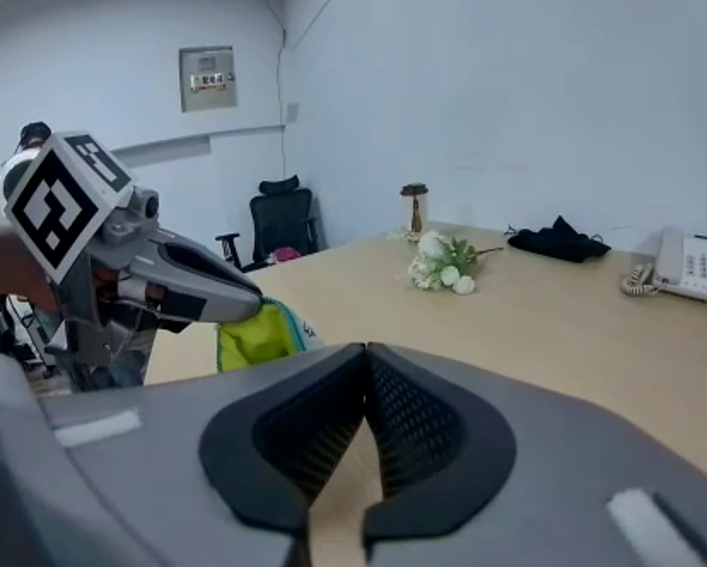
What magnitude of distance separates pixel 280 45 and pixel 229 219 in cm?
169.3

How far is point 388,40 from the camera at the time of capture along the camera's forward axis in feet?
2.682

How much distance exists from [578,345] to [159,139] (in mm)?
2578

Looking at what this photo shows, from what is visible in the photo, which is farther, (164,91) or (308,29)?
(164,91)

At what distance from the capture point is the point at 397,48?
0.802m

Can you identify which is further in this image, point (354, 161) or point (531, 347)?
point (354, 161)

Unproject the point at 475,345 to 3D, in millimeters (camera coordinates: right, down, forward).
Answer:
(180, 99, 368)

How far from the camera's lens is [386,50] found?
33.56 inches

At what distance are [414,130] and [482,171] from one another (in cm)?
37.0

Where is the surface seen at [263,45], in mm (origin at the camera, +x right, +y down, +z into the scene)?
(-870, -2070, 1641)

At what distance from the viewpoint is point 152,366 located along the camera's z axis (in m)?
0.404

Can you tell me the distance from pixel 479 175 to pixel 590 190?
367 millimetres

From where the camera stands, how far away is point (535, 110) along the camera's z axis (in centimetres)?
51.5

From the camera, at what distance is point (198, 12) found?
1.267 meters

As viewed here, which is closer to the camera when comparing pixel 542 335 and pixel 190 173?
pixel 542 335

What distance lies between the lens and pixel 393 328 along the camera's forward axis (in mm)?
445

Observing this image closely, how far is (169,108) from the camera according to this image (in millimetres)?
1537
